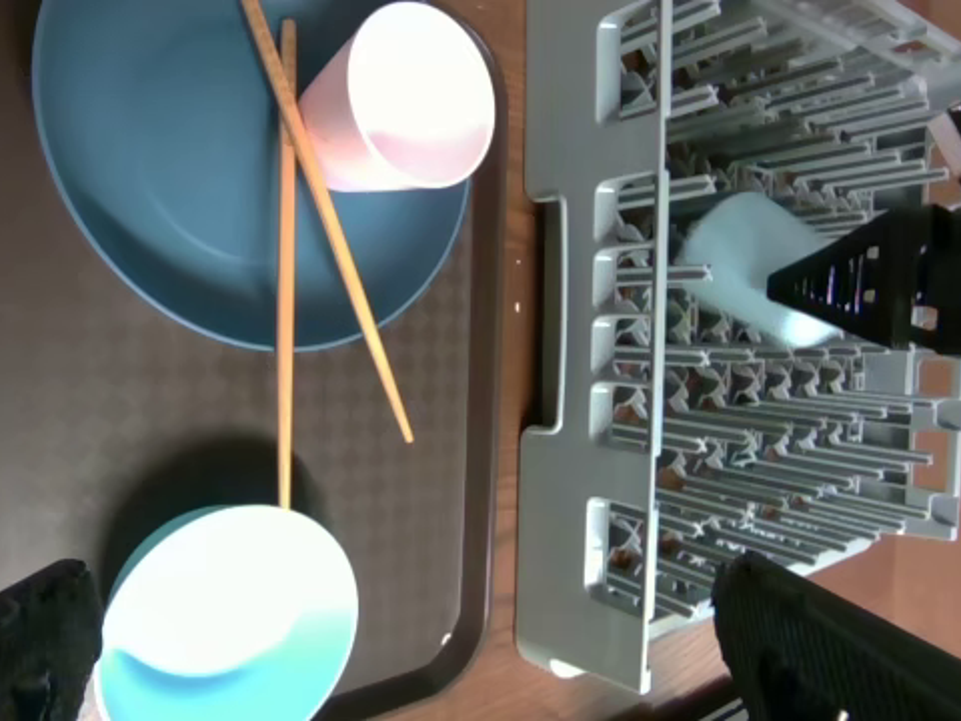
Right now, the brown serving tray at (59,417) is 24.3 cm from the gripper tips.
Per the wrist feed, pointing the jaws at the pink cup at (401,99) needs a move up.
From the fingertips, the distance to the blue plate at (155,111) comes to 27.4 cm.
The fingertips would draw level with the pink cup at (401,99) after a forward move of 24.0 cm.
